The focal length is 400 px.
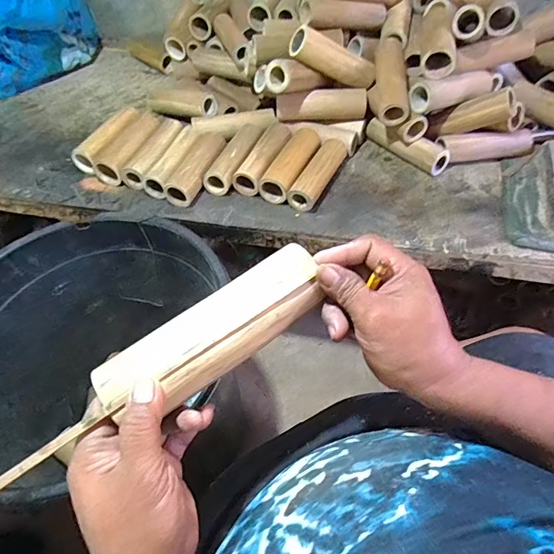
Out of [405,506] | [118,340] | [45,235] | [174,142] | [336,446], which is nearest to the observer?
[405,506]

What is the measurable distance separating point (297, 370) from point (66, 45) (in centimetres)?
106.1

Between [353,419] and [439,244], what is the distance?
391 mm

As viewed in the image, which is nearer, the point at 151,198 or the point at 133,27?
the point at 151,198

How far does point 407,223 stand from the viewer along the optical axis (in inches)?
28.01

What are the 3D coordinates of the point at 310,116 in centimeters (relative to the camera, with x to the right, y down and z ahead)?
(6.9, -33.1, 83.3)

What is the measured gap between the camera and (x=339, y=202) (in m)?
0.757

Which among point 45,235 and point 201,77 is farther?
point 201,77

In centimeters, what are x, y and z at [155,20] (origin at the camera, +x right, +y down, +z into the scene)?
(-35.6, -75.1, 118.3)

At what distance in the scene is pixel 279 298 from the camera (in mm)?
301

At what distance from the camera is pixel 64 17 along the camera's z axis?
996 millimetres

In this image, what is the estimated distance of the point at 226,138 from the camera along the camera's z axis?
84.7cm

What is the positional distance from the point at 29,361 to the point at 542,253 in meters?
0.950

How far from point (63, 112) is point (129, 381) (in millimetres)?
996

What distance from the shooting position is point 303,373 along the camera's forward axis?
109.4 cm

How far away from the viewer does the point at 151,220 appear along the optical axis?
0.742m

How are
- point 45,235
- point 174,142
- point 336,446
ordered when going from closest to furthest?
point 336,446 → point 45,235 → point 174,142

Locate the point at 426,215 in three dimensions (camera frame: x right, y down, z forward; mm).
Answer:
(268, -110, 728)

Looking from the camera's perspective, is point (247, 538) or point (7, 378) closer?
point (247, 538)

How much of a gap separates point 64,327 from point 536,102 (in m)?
1.086

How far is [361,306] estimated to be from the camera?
0.289 meters

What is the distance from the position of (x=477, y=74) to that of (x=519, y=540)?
0.811m

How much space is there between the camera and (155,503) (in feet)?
0.762
